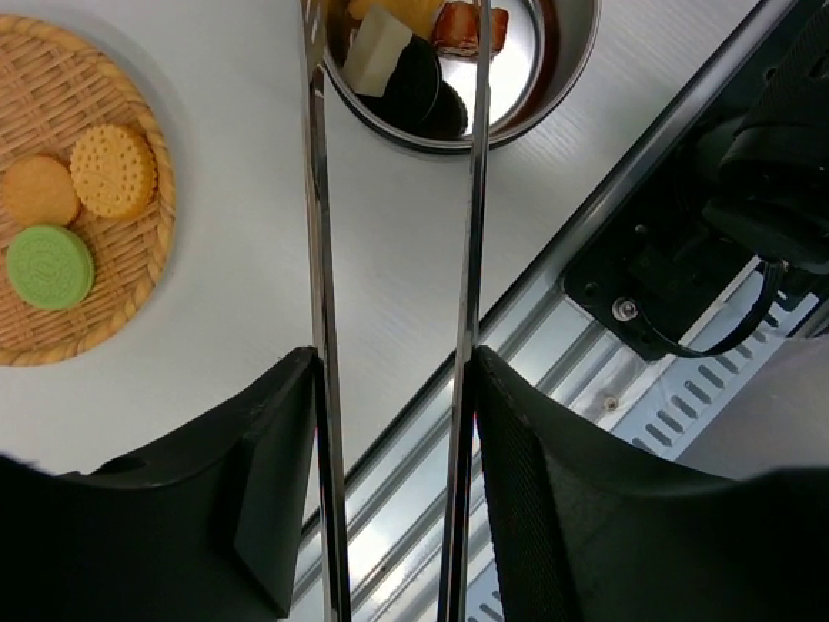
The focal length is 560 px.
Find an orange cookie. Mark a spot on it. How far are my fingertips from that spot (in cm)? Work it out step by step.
Where the fingertips would meet: pixel (391, 360), depth ~ 14.9 cm
Orange cookie: pixel (42, 189), depth ~ 28.6 cm
Forward = object depth - fingertip depth = 28.6 - 14.9 = 13.7 cm
Right of the fingertips ~ -18.0 cm
Down from the fingertips ~ -7.1 cm
Total distance = sqrt(forward**2 + right**2 + down**2) = sqrt(13.7**2 + (-18.0)**2 + (-7.1)**2) = 23.7 cm
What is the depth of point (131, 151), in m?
0.27
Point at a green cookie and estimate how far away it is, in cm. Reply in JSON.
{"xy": [50, 264], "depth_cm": 28.4}
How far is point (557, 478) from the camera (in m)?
0.07
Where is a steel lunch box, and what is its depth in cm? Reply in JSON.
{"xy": [567, 32], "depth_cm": 26.1}
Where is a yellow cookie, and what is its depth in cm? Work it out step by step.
Location: (114, 170)
Opposite edges: (114, 123), (114, 218)
Size in the image = 218 - 123 = 95 px
Actual size ~ 4.6 cm
Depth = focal length * actual size / size in the image = 560 * 4.6 / 95 = 27.1 cm
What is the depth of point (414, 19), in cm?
26.6
